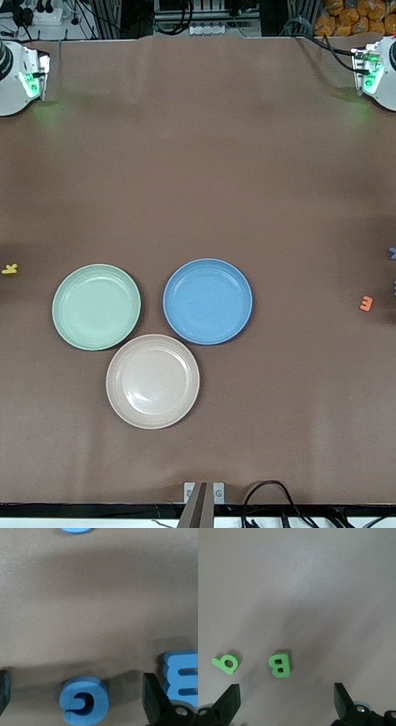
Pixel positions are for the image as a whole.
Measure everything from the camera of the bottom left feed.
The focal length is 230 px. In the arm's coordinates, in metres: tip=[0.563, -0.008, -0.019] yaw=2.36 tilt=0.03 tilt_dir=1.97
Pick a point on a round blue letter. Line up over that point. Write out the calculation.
Round blue letter: pixel (85, 701)
Going straight down, the gripper lands at: (76, 683)
Gap right in the image ~ 0.006 m
Gap up in the image ~ -0.003 m
Image right, in the arm's axes = (cos(yaw), sin(yaw)) = (cos(2.36), sin(2.36)) = (-0.710, 0.704)
Image up, in the arm's axes = (-sin(yaw), cos(yaw)) = (-0.704, -0.710)
Move = gap right * image right + gap up * image up = 0.006 * (-0.710, 0.704) + (-0.003) * (-0.704, -0.710) = (-0.002, 0.006) m
Goal = tip + move = (0.563, -0.008) + (-0.002, 0.006) = (0.561, -0.002) m
Distance to move = sqrt((-0.002)**2 + 0.006**2) = 0.006 m
Lined up already (within 0.02 m)? 0.006 < 0.02, so yes
